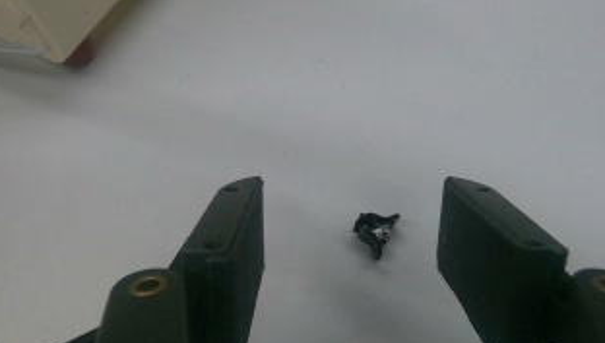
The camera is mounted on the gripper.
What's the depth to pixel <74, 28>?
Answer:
Looks like 15.9 cm.
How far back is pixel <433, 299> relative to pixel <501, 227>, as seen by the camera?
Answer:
Around 5.8 cm deeper.
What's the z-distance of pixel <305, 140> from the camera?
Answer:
Approximately 16.2 cm.
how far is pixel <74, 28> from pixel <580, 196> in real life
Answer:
roughly 19.6 cm
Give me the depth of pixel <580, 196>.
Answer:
About 14.9 cm.
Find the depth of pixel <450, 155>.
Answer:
I'd estimate 15.8 cm.
